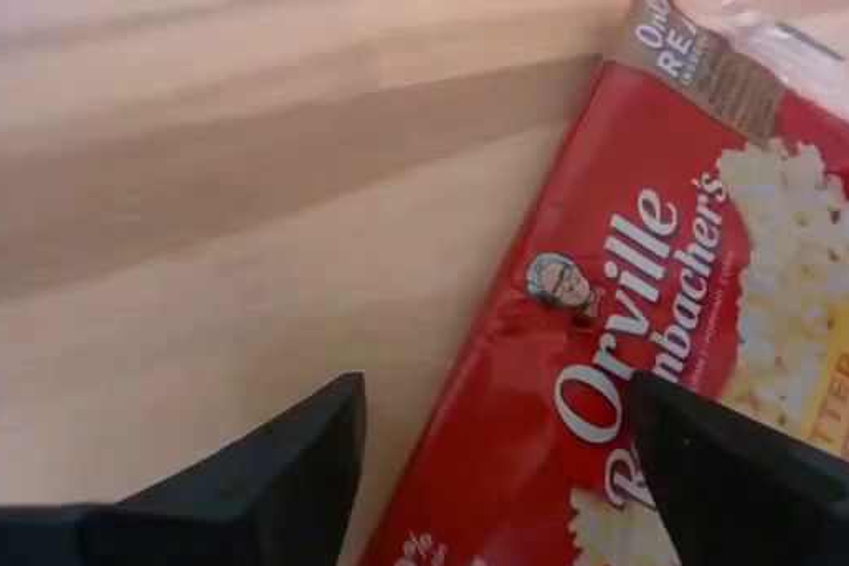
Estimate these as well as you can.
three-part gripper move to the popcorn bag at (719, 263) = 1.9 inches right, then 0.9 inches up, then 0.7 inches forward.
